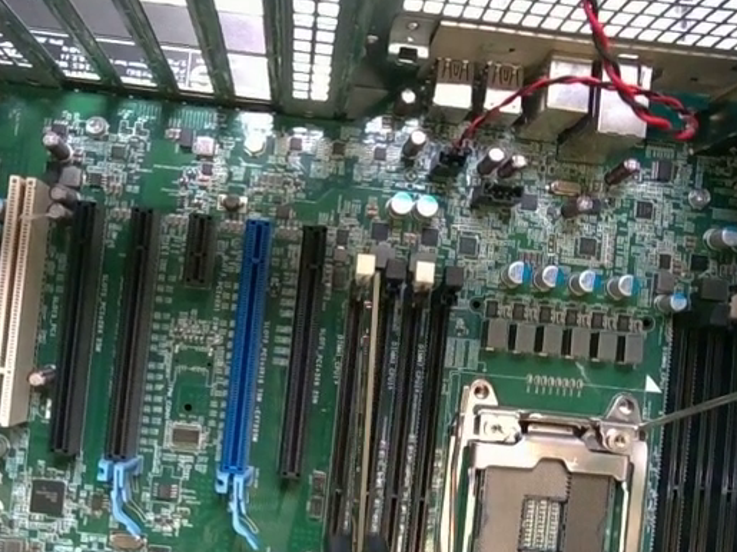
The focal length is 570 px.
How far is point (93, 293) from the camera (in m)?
0.205
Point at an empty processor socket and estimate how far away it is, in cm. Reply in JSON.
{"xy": [544, 521], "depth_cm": 21.2}
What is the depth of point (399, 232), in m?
0.213
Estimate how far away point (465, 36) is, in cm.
18.2
